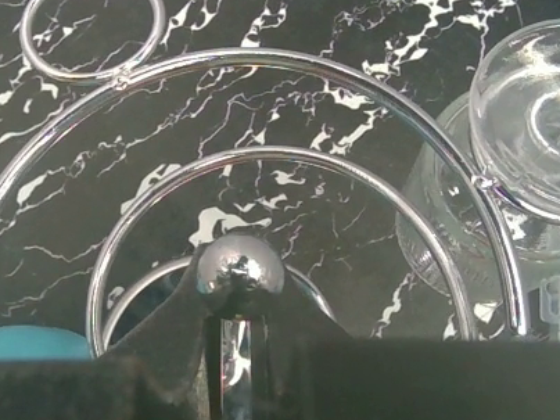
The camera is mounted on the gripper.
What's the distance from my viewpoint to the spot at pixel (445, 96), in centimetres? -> 44.9cm
